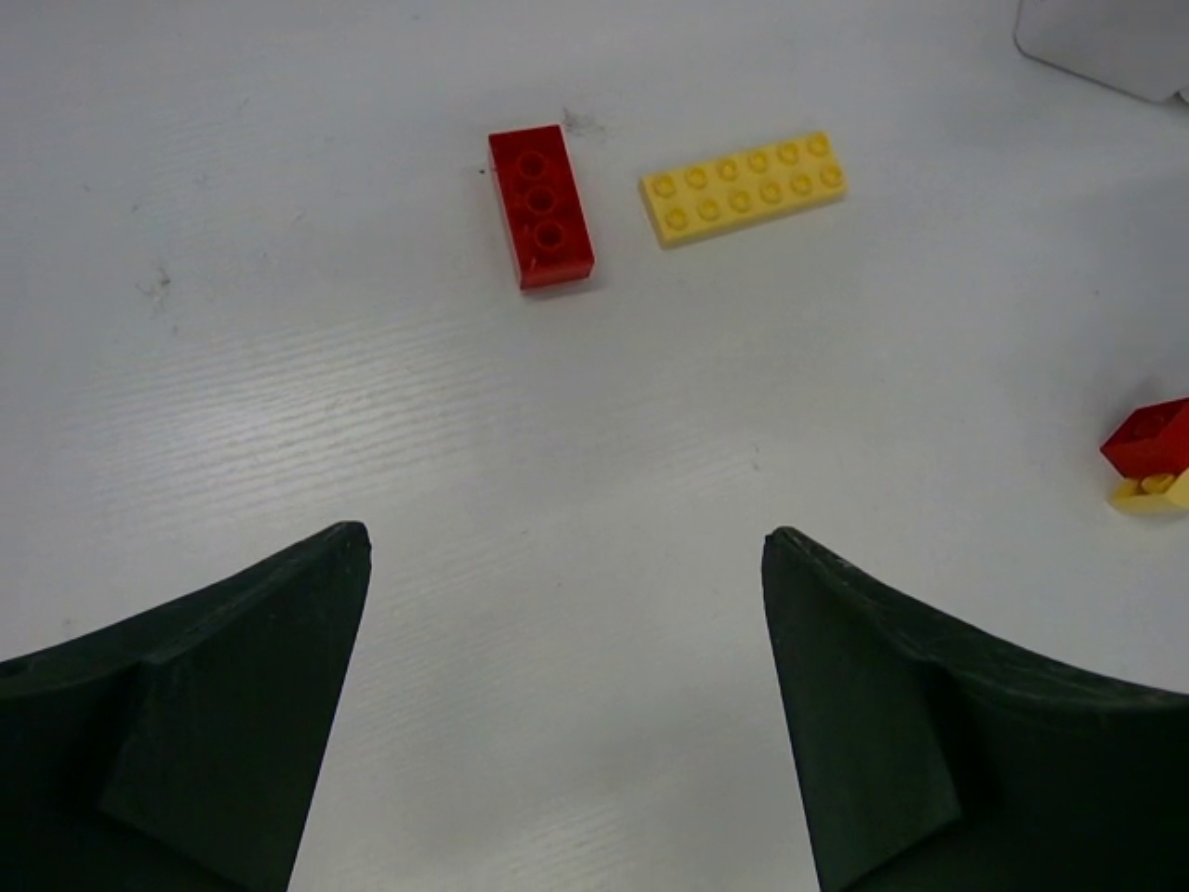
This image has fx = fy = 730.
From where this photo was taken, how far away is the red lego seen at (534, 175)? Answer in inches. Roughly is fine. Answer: 12 inches.
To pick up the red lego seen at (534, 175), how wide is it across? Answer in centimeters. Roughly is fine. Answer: Close to 3 centimeters.
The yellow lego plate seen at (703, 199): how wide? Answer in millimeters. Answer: It's about 35 millimeters across.
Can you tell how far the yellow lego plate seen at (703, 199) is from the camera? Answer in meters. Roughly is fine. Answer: Approximately 0.33 meters.
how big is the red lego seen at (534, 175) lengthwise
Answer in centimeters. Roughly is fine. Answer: About 7 centimeters.
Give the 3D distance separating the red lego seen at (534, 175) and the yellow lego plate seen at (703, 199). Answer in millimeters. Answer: I'd say 77 millimeters.
